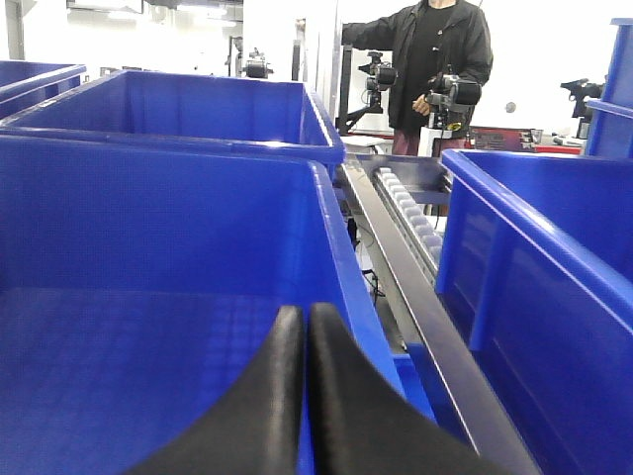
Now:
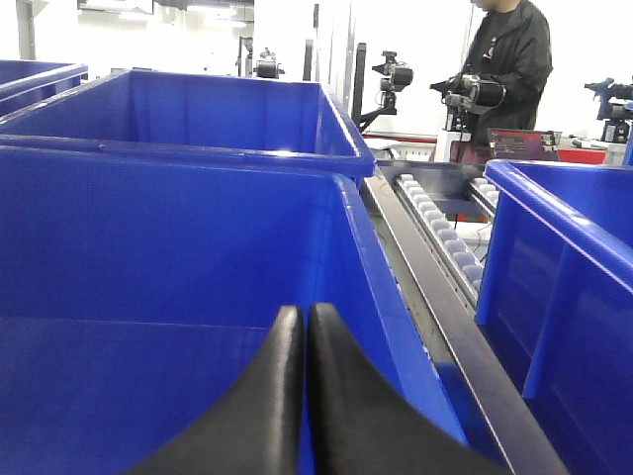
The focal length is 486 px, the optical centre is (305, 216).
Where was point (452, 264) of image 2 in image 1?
[421, 246]
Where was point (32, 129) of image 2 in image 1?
[45, 122]
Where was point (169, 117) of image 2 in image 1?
[162, 113]
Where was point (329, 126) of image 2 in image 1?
[310, 121]
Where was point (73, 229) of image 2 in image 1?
[82, 209]
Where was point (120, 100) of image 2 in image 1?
[118, 98]
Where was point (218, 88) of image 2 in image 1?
[208, 87]
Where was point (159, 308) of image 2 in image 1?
[157, 279]
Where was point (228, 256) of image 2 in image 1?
[218, 233]
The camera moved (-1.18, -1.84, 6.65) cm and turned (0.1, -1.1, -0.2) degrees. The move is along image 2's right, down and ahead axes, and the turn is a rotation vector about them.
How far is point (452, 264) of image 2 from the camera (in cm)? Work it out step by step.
Match in image 1: (421, 246)
Lens distortion: small
Corrected for the turn = (421, 246) rotated by (-0.1, 1.1, 0.2) degrees = (431, 247)
Parallax in x = 431 - 452 = -21 px
Pixels from centre = 431 - 305 = 126 px
Depth = (focal length * move right - pixels from centre * move ahead) / parallax = (486 * (-1.18) - 126 * 6.65) / (-21) = (-573.48 - 837.9) / (-21) = -1411.38 / (-21) = 67.2 cm
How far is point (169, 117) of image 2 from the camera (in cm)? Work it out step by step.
Match in image 1: (162, 113)
Lens distortion: small
Corrected for the turn = (162, 113) rotated by (-0.1, 1.1, 0.2) degrees = (172, 114)
Parallax in x = 172 - 169 = 3 px, too small to triangulate
Depth: about 85.9 cm
